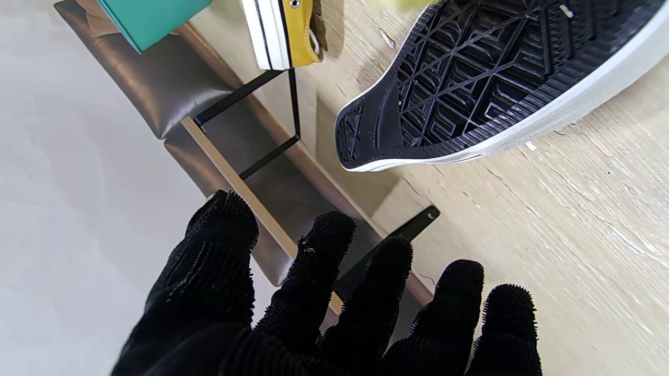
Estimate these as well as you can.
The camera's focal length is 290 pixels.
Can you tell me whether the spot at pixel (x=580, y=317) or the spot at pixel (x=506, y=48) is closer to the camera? spot at pixel (x=506, y=48)
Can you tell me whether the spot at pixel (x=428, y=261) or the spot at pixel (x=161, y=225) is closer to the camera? spot at pixel (x=428, y=261)
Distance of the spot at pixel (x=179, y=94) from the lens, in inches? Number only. 22.4
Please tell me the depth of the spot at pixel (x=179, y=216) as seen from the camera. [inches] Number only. 20.7
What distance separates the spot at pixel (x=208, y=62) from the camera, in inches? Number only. 23.4
